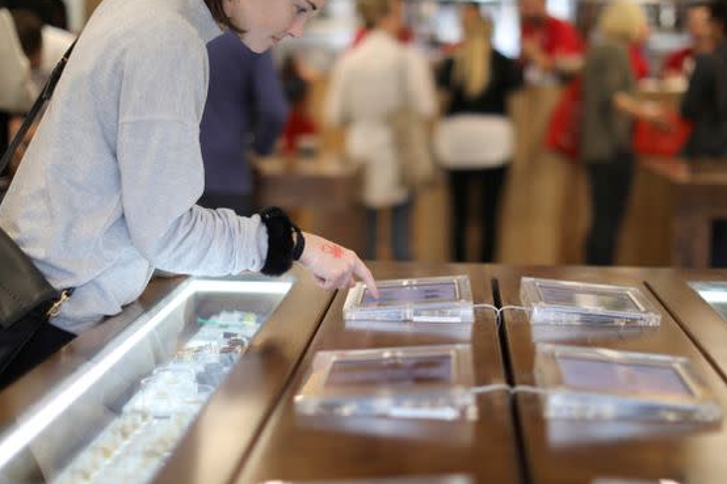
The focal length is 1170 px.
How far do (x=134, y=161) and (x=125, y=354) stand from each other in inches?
13.1

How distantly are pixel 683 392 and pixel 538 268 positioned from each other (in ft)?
3.73

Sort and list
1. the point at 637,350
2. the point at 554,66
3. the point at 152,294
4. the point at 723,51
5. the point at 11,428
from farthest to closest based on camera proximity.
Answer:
the point at 554,66 → the point at 723,51 → the point at 152,294 → the point at 637,350 → the point at 11,428

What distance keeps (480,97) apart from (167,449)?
506 centimetres

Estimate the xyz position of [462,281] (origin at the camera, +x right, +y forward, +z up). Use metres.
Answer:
(0.21, 2.49, -0.08)

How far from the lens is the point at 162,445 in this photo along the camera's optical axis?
1.58 metres

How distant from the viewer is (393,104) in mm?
6268

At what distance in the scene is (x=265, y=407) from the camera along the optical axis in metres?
1.69

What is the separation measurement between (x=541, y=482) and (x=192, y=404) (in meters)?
0.59

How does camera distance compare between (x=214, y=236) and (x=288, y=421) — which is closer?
(x=288, y=421)

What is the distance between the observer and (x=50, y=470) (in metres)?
1.48

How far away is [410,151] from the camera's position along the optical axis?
253 inches

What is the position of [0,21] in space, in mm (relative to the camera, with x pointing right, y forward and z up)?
(-1196, 3844, 727)

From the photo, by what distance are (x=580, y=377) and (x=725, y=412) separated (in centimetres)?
21

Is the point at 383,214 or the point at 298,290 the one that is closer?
the point at 298,290

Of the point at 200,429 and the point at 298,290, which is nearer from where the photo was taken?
the point at 200,429

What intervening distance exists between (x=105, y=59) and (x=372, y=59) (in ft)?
14.2

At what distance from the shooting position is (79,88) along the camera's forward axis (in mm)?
1945

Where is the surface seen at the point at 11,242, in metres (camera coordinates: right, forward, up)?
(-0.61, 2.03, 0.00)

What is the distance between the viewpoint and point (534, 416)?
162 cm

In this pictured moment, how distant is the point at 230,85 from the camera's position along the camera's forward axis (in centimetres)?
467

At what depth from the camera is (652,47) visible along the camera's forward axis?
31.4 ft

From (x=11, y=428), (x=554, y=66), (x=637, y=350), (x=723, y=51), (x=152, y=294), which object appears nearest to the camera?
(x=11, y=428)
